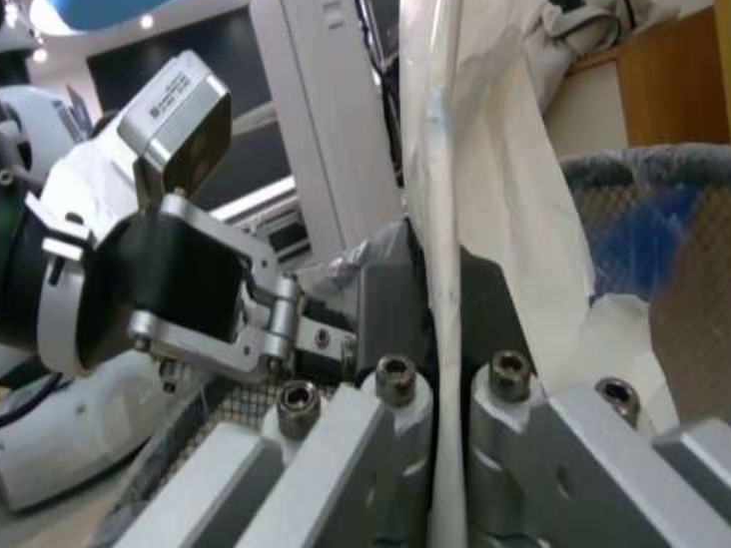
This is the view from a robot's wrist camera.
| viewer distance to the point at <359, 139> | 201 cm |
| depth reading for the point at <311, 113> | 190 cm |
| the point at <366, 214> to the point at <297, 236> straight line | 130 cm |
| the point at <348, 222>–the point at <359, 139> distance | 26 cm |
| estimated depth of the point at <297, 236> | 327 cm |
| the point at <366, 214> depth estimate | 206 cm |
